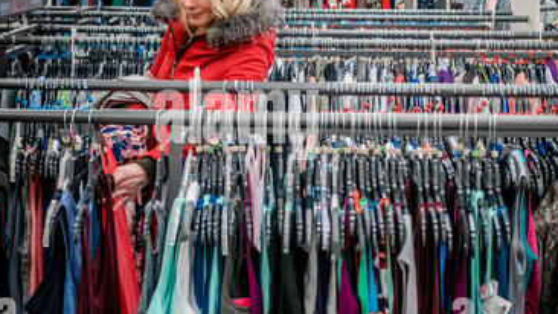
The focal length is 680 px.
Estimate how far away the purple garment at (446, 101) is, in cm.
298.0
